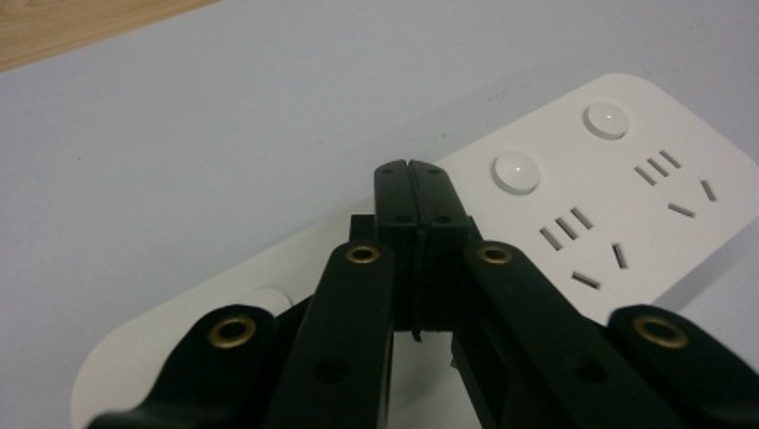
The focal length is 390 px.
(1) Estimate how far from the lens the round white button at (516, 170) is. Answer in a sentence.
Solution: It's roughly 12 cm from the lens.
(2) Width of the round white button at (516, 170) greater than 3.7 cm? (Y/N)
Solution: N
